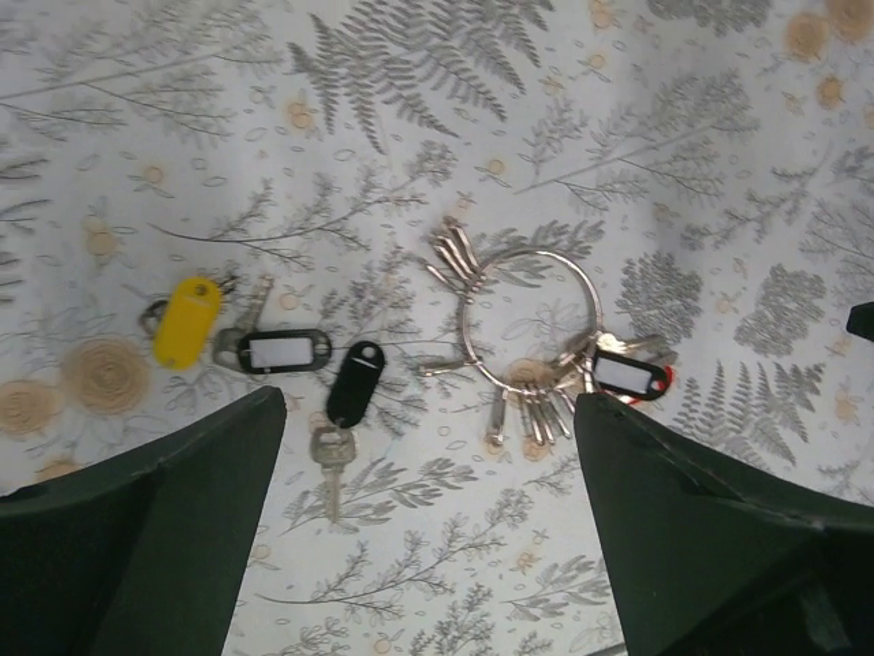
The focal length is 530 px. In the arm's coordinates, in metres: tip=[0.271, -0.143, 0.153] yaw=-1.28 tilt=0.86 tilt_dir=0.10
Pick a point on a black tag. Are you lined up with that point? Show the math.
Black tag: pixel (357, 381)
Where the gripper would land, going straight down: (373, 360)
Offset right in the image ~ -0.009 m
Offset up in the image ~ -0.011 m
Image right, in the arm's axes = (cos(yaw), sin(yaw)) = (cos(-1.28), sin(-1.28)) = (0.287, -0.958)
Image up, in the arm's axes = (-sin(yaw), cos(yaw)) = (0.958, 0.287)
Move = offset right * image right + offset up * image up = -0.009 * (0.287, -0.958) + (-0.011) * (0.958, 0.287) = (-0.013, 0.005) m
Goal = tip + move = (0.271, -0.143) + (-0.013, 0.005) = (0.258, -0.138) m
Distance to move = sqrt((-0.013)**2 + 0.005**2) = 0.014 m
Lined up (within 0.02 m)? 0.014 < 0.02, so yes
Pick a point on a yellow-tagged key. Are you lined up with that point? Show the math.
Yellow-tagged key: pixel (195, 301)
Where the gripper would land, going straight down: (373, 360)
Offset right in the image ~ -0.089 m
Offset up in the image ~ 0.032 m
Image right, in the arm's axes = (cos(yaw), sin(yaw)) = (cos(-1.28), sin(-1.28)) = (0.287, -0.958)
Image up, in the arm's axes = (-sin(yaw), cos(yaw)) = (0.958, 0.287)
Move = offset right * image right + offset up * image up = -0.089 * (0.287, -0.958) + 0.032 * (0.958, 0.287) = (0.005, 0.094) m
Goal = tip + move = (0.271, -0.143) + (0.005, 0.094) = (0.276, -0.049) m
Distance to move = sqrt(0.005**2 + 0.094**2) = 0.094 m
Lined up (within 0.02 m)? 0.094 >= 0.02, so no
